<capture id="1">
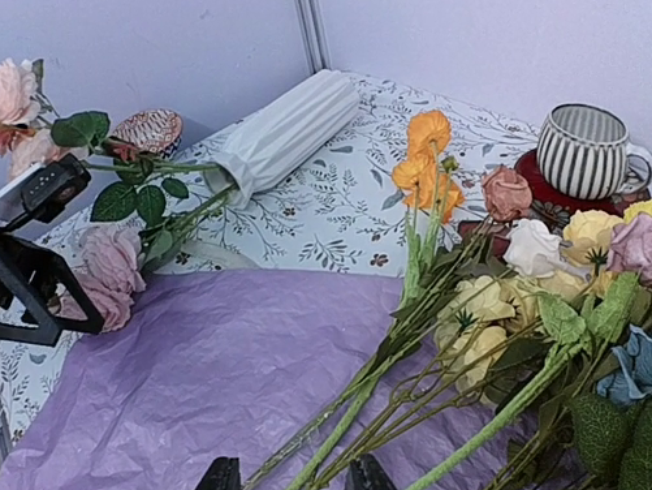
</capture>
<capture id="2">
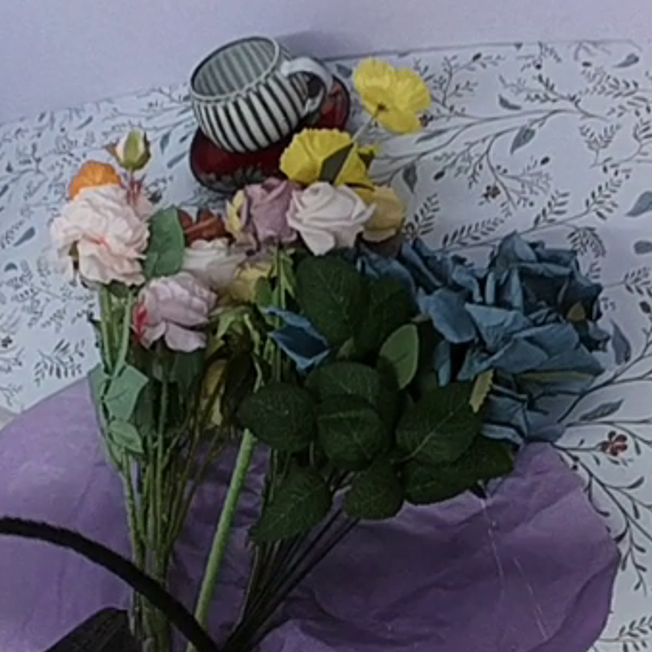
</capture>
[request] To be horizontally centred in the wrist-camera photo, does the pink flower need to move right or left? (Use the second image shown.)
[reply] right
